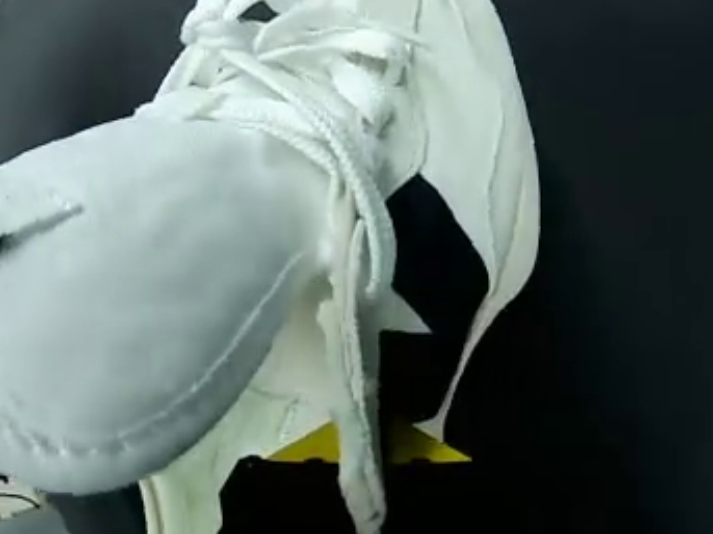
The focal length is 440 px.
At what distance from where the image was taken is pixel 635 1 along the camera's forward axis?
0.183m

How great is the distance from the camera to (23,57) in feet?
1.242

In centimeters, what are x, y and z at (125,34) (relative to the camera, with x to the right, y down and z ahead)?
(-20.5, -20.3, 30.6)

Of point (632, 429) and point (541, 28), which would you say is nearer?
point (632, 429)

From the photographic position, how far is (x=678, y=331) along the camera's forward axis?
17.3 centimetres

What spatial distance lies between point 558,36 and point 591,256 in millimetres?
123

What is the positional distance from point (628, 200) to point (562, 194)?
0.117ft

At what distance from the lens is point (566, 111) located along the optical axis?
0.196 metres

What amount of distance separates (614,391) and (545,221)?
9.3 cm

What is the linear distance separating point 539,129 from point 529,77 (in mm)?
31

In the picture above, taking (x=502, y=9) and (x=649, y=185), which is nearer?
(x=649, y=185)

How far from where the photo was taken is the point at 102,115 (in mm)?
304

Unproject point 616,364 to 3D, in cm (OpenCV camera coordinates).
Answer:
(12.7, 4.9, 18.3)

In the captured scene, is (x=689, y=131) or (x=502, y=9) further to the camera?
(x=502, y=9)

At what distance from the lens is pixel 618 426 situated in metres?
0.180

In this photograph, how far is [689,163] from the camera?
0.174 m

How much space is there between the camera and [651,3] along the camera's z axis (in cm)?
17.9
